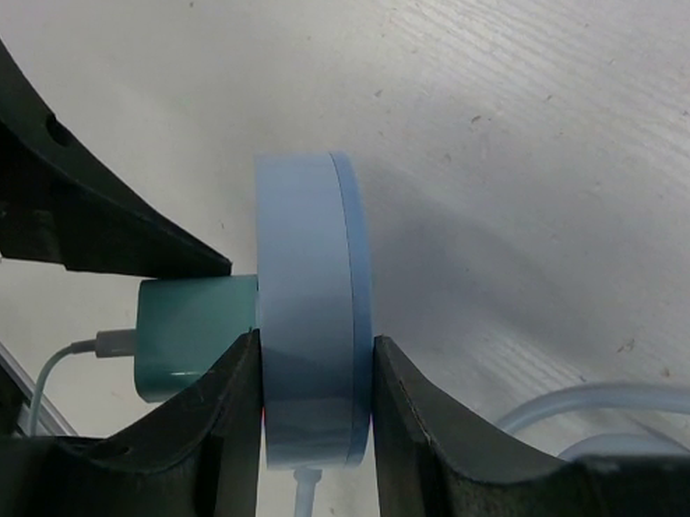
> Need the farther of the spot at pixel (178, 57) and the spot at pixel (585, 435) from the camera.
spot at pixel (178, 57)
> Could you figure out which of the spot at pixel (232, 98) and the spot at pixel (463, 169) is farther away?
spot at pixel (232, 98)
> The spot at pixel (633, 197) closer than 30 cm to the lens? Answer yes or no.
yes
